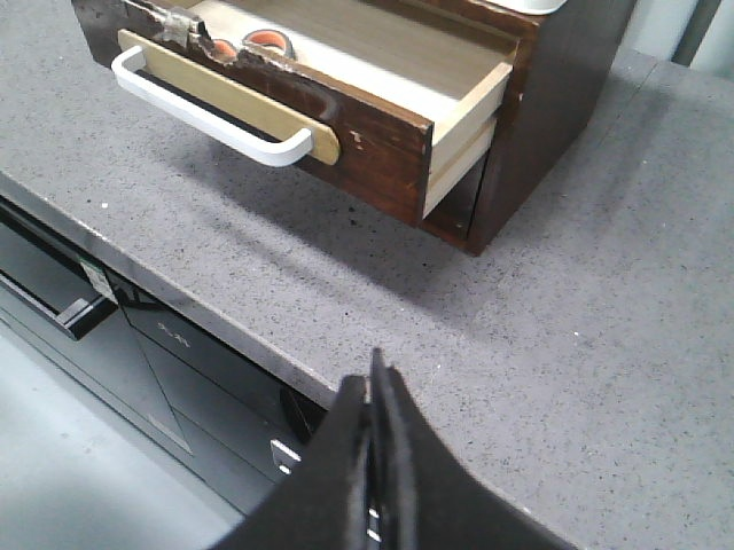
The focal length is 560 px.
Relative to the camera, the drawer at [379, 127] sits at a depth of thirty-two centimetres.
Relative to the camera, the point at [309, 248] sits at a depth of forty-nine centimetres.
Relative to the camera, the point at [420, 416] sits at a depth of nine centimetres.
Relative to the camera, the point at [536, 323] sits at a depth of forty-five centimetres.
